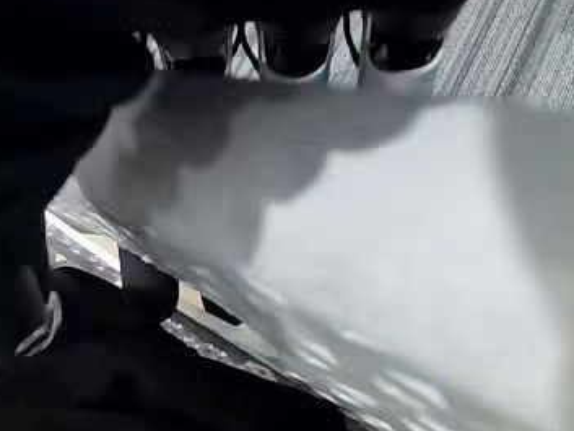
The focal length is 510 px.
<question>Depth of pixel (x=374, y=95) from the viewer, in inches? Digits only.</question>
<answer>2.5</answer>
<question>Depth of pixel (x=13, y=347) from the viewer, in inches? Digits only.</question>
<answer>3.6</answer>
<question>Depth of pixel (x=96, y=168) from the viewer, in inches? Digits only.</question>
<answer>3.4</answer>
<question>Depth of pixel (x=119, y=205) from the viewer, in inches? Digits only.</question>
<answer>3.3</answer>
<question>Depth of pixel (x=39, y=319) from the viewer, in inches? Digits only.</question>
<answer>3.7</answer>
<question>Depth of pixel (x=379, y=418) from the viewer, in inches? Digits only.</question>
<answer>4.4</answer>
